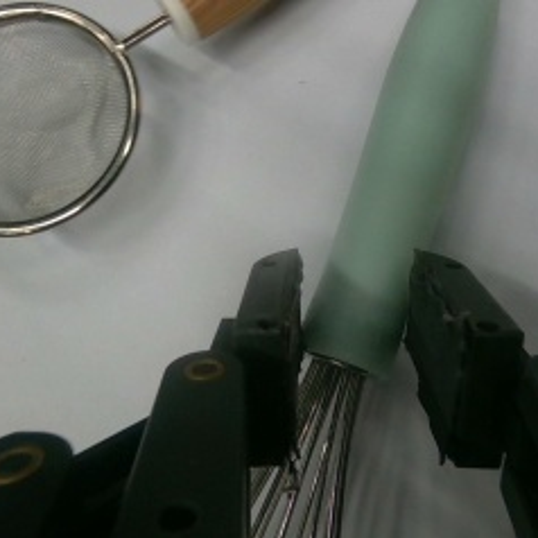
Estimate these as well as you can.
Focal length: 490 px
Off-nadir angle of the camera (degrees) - 22°
